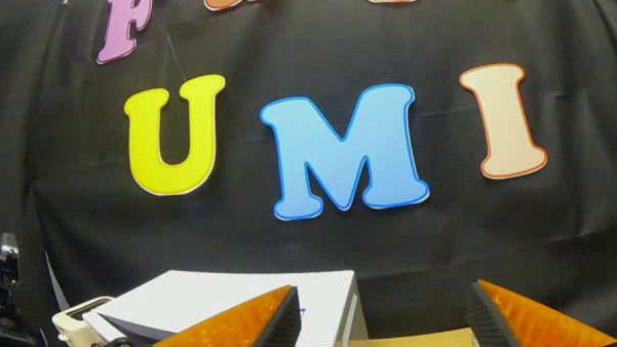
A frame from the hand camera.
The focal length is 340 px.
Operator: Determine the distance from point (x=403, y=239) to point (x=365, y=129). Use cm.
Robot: 28.5 cm
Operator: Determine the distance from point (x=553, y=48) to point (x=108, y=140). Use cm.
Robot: 119.5 cm
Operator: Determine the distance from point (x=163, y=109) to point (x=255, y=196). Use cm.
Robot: 34.1 cm
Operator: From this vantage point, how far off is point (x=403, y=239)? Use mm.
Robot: 679 mm
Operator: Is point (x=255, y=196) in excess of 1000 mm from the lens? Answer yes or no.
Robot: No
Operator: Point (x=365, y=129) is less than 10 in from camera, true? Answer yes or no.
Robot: No
